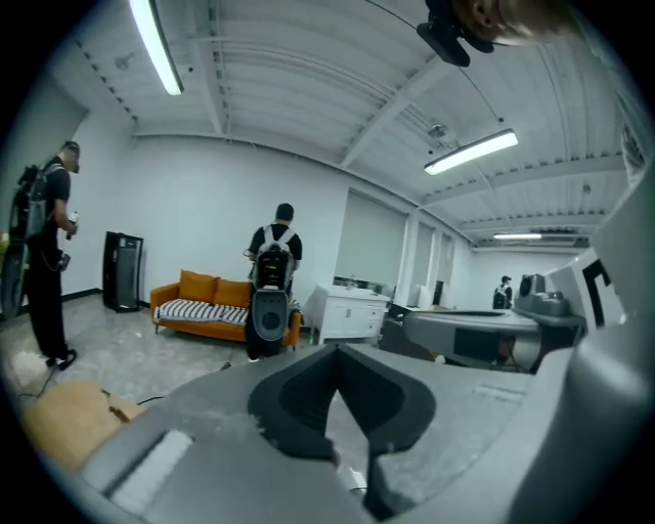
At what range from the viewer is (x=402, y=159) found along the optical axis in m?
1.910

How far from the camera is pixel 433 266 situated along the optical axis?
3.397 meters

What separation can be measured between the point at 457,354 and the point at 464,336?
0.049 ft

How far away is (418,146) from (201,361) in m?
3.457

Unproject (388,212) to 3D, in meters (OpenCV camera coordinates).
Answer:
(1.086, -1.090, 2.893)

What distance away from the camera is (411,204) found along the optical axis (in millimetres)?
2961

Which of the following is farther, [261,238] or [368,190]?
[368,190]

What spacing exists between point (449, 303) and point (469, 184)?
3.019 meters

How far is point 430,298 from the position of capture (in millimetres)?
3302

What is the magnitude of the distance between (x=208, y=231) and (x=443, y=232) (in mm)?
4878

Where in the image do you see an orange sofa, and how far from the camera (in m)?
(210, 298), 1.582 m

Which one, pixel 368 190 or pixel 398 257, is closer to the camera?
pixel 368 190

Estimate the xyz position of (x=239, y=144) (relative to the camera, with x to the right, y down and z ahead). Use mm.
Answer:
(-1387, -1810, 1724)

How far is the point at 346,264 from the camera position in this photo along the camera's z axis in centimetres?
261.5

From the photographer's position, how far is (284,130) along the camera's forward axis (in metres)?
1.690

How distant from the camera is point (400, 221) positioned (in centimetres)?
303.4

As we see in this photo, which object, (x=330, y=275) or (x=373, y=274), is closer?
(x=330, y=275)

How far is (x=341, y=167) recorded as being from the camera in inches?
85.59
